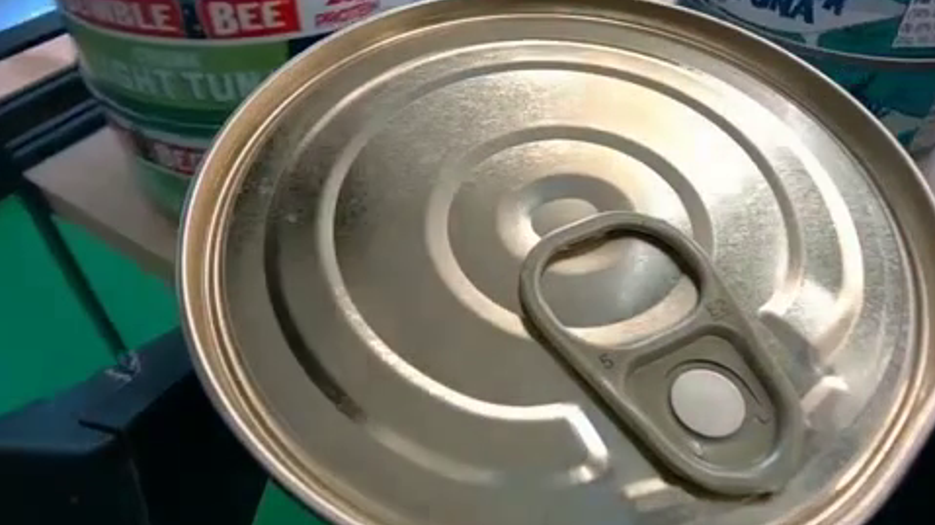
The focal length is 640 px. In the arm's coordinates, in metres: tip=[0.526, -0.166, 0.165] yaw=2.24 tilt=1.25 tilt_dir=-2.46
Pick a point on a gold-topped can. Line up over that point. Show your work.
Gold-topped can: at (572, 272)
Where the gripper would land: (553, 310)
Error right in the picture ≈ -0.001 m
Error up in the picture ≈ -0.020 m (measured in the arm's xy plane; from this camera angle, the point appears above the landing spot)
Picture right, in the arm's axes = (cos(yaw), sin(yaw)) = (cos(2.24), sin(2.24)) = (-0.620, 0.784)
Picture up, in the arm's axes = (-sin(yaw), cos(yaw)) = (-0.784, -0.620)
Move = error right × picture right + error up × picture up = -0.001 × (-0.620, 0.784) + (-0.020) × (-0.784, -0.620) = (0.016, 0.012) m
New position = tip + move = (0.526, -0.166) + (0.016, 0.012) = (0.542, -0.154) m
Distance to move = √(0.016² + 0.012²) = 0.02000 m
Lined up already (within 0.02 m)? 0.02000 ≥ 0.02, so no
